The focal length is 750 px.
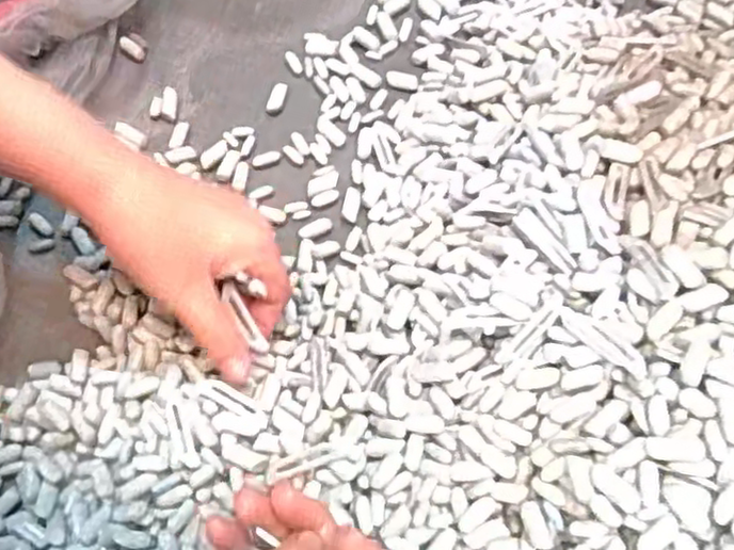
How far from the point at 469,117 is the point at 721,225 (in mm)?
151

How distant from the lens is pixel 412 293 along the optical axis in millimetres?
398

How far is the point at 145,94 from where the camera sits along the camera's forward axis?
462 mm

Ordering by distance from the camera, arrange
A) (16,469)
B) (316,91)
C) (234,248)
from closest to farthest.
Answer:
1. (234,248)
2. (16,469)
3. (316,91)

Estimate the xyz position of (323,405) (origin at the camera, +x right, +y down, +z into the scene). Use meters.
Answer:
(-0.021, 0.065, 0.370)

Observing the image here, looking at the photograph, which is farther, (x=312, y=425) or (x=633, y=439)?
(x=312, y=425)

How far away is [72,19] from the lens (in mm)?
449

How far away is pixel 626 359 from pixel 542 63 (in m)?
0.196

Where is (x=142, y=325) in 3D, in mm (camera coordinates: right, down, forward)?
(-123, 28, 404)

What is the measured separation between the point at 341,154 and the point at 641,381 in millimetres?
223

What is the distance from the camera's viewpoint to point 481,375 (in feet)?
1.181

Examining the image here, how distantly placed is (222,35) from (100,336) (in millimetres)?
208

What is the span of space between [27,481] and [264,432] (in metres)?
0.133

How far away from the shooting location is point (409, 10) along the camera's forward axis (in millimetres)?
486

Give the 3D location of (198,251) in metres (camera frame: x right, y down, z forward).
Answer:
(-0.077, -0.011, 0.338)

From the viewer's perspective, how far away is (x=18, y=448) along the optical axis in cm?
39.2

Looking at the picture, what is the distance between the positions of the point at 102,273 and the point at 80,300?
0.064ft

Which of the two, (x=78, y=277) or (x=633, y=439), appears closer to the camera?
(x=633, y=439)

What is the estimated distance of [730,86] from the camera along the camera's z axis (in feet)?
1.447

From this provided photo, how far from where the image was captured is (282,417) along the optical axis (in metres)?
0.372

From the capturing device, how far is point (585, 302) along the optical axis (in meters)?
0.347

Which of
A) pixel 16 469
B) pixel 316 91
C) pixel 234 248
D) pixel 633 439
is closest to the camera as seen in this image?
pixel 633 439
